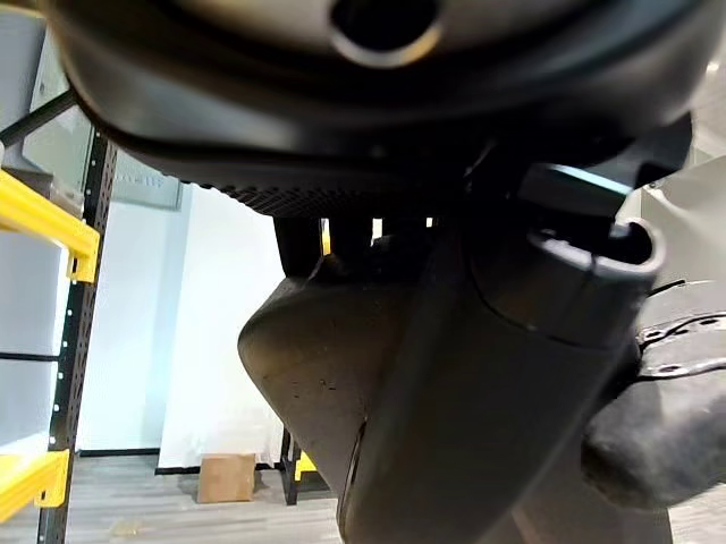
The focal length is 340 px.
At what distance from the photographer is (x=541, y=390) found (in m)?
0.064

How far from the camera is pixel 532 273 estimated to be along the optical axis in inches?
2.17

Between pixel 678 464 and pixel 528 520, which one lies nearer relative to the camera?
pixel 678 464

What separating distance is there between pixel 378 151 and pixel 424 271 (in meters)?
0.027

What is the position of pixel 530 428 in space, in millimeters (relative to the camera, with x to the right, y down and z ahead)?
(30, 28, 67)

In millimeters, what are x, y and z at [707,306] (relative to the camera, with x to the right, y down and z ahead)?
(127, 7, 130)

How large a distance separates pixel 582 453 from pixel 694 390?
3.0 cm

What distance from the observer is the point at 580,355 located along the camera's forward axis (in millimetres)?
60

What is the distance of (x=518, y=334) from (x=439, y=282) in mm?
16

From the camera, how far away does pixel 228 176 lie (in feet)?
0.199

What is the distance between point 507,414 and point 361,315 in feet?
0.132

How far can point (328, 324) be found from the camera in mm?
93

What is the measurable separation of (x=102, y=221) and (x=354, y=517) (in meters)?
0.887

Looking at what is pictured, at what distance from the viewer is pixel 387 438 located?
0.078 m

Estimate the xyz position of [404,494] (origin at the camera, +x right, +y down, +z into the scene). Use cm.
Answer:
(0.7, 4.8, 8.0)

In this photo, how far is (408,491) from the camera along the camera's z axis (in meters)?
0.080

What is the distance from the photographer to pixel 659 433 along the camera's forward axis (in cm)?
7.5

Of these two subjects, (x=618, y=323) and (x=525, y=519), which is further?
(x=525, y=519)

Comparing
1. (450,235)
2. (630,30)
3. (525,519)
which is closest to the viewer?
(630,30)

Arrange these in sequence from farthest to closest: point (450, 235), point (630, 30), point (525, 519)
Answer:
point (525, 519), point (450, 235), point (630, 30)

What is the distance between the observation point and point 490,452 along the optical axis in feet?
0.232

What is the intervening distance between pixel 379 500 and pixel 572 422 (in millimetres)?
48

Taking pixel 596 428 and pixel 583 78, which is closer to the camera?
pixel 583 78
